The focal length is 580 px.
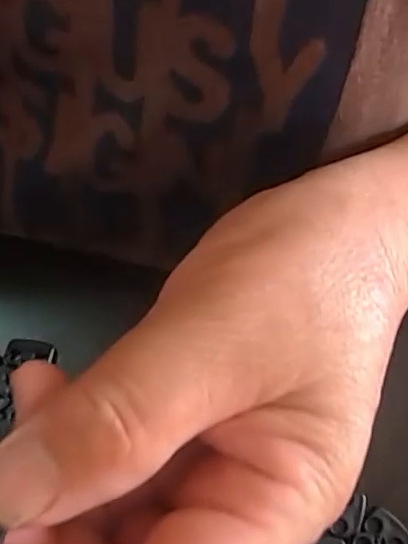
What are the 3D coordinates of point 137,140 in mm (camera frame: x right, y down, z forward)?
(-20, -39, 190)

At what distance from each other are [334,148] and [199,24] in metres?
0.052

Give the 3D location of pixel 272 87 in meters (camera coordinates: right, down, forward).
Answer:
(0.019, -0.050, 0.171)

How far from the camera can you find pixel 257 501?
0.107 meters

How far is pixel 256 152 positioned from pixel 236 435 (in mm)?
99

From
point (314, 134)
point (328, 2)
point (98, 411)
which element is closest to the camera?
point (98, 411)

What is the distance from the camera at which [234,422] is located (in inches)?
4.49

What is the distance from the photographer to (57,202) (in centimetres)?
22.0

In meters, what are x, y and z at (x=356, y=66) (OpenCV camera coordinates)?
(0.042, -0.055, 0.168)

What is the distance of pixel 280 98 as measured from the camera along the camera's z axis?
0.566 ft

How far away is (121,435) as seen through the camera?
0.343 feet

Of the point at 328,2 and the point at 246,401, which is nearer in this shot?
the point at 246,401

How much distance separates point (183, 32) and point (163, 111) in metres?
0.022

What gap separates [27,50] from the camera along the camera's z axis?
0.192 m

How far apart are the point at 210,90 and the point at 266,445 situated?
0.105 metres

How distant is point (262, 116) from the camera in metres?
0.176

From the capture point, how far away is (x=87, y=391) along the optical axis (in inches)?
4.22

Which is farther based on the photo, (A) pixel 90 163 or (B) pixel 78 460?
(A) pixel 90 163

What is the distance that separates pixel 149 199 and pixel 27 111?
0.049 m

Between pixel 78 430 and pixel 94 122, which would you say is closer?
pixel 78 430

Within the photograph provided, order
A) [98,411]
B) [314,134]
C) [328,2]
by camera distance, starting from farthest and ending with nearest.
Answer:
[314,134] > [328,2] > [98,411]

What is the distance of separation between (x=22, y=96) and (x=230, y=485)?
0.500ft

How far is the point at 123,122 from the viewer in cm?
19.2
